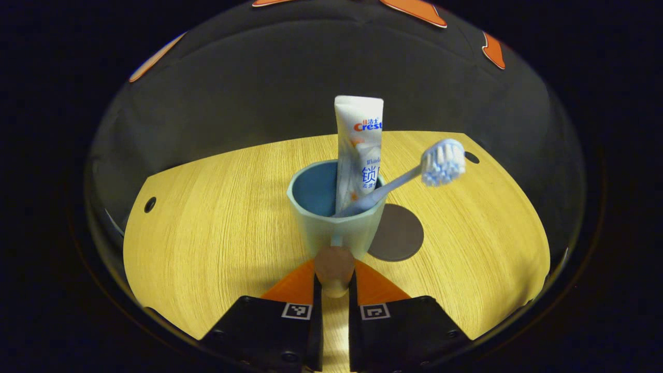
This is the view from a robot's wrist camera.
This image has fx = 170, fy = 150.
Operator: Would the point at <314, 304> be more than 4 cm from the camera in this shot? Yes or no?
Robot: yes
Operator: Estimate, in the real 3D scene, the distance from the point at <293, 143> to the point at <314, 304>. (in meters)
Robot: 0.387 m
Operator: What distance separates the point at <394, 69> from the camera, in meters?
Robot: 0.262 m
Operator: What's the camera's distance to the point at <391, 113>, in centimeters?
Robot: 37.4 cm
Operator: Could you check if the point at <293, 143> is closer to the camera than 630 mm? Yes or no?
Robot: yes
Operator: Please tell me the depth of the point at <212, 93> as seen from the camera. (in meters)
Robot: 0.223 m
